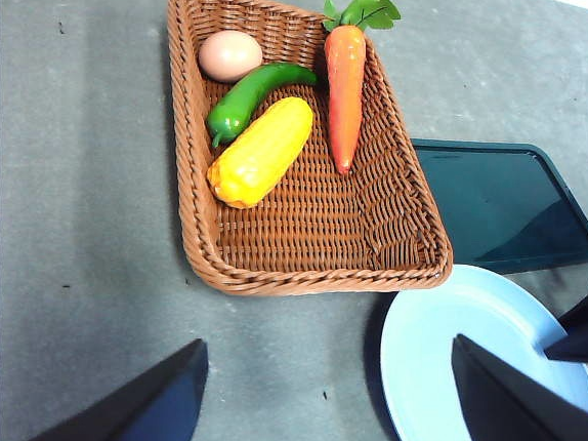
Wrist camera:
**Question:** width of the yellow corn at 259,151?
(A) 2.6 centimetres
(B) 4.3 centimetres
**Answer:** (B)

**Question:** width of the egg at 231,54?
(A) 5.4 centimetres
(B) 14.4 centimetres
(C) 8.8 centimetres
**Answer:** (A)

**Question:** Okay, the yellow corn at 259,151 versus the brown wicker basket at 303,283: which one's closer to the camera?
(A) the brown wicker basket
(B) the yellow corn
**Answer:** (A)

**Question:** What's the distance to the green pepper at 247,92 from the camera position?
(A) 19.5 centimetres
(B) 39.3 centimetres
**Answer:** (B)

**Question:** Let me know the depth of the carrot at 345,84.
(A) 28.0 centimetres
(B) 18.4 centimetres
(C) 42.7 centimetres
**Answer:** (C)

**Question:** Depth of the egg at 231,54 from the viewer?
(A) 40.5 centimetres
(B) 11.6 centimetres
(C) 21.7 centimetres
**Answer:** (A)

